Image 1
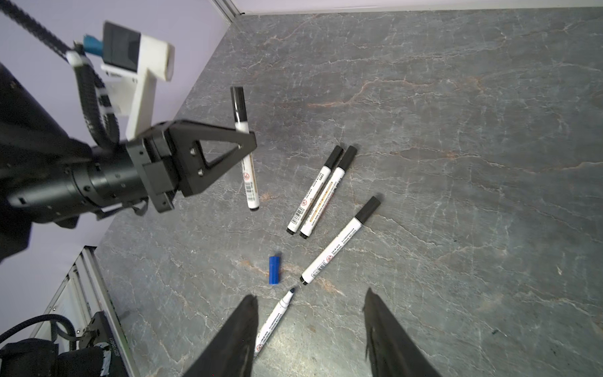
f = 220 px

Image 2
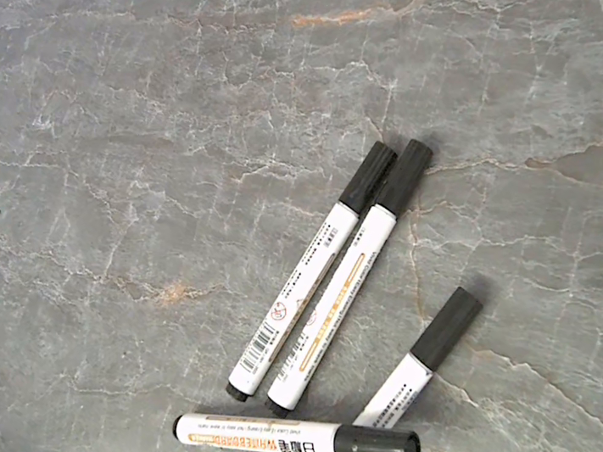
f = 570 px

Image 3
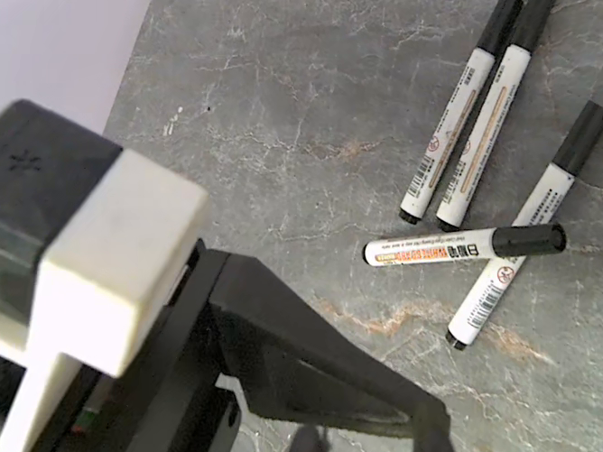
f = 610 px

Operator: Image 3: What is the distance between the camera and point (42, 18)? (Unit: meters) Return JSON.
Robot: {"result_m": 0.687}
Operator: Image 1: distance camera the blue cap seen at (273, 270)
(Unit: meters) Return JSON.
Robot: {"result_m": 0.315}
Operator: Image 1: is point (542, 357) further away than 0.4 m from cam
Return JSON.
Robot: {"result": false}
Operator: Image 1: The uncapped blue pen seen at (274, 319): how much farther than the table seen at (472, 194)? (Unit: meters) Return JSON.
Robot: {"result_m": 0.059}
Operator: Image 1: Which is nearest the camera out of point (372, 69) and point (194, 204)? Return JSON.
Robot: {"result": "point (372, 69)"}
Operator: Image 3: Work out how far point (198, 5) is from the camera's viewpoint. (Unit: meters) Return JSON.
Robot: {"result_m": 0.617}
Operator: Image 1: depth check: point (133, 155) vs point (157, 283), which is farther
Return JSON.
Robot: {"result": "point (157, 283)"}
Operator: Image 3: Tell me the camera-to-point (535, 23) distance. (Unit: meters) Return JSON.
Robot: {"result_m": 0.305}
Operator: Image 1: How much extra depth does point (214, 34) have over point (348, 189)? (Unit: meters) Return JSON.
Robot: {"result_m": 0.335}
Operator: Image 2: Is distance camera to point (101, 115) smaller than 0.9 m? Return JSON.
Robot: {"result": true}
